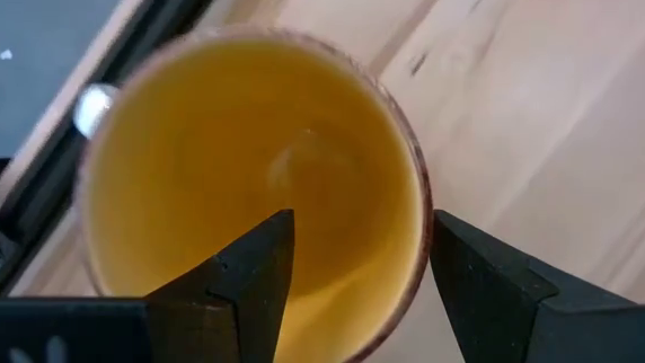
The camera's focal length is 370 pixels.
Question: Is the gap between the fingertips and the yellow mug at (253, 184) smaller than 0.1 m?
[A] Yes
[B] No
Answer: [A] Yes

